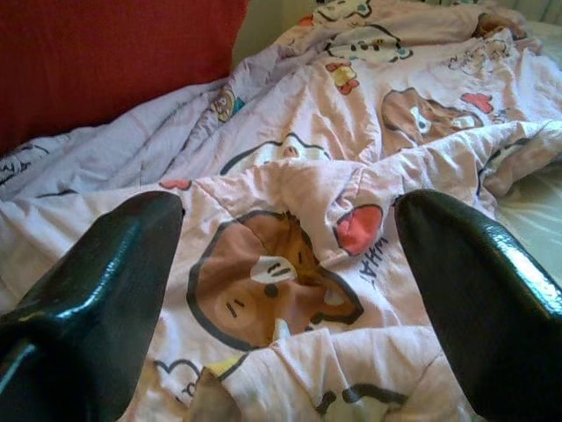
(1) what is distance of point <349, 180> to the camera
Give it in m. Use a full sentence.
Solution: In camera coordinates, point <349, 180> has a depth of 0.406 m.
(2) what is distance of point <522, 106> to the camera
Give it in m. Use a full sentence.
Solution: In camera coordinates, point <522, 106> has a depth of 0.679 m.
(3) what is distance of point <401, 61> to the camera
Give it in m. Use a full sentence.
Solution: In camera coordinates, point <401, 61> has a depth of 0.826 m.
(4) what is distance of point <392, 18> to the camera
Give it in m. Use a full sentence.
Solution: In camera coordinates, point <392, 18> has a depth of 0.910 m.
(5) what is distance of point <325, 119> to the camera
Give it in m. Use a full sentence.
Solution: In camera coordinates, point <325, 119> has a depth of 0.626 m.
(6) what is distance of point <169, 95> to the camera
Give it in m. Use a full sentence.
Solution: In camera coordinates, point <169, 95> has a depth of 0.590 m.
